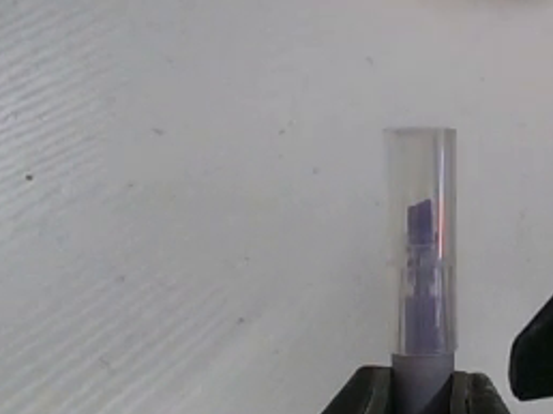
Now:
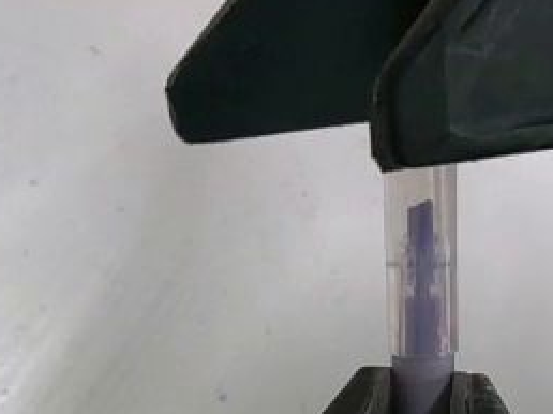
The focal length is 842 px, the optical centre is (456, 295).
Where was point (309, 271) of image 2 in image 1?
[516, 288]
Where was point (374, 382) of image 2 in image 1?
on the gripper
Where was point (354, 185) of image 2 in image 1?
out of view
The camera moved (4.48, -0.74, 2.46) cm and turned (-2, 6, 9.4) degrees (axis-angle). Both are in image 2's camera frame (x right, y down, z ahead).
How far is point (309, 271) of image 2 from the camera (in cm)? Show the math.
In image 1: (516, 288)
Lens distortion: small
Without the rotation = (516, 288) rotated by (2, -6, -9.4) degrees = (424, 256)
Disparity in x = 424 − 309 = 115 px
Pixels from centre = 424 − 456 = -32 px
Depth = (focal length × move right − pixels from centre × move ahead) ÷ disparity = (842 × 4.48 − (-32) × 2.46) ÷ 115 = (3772.16 − (-78.72)) ÷ 115 = 3850.88 ÷ 115 = 33.5 cm
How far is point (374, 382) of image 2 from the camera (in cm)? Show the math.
In image 1: it moves with the camera, so can't triangulate
Depth by eye ≈ 13.6 cm
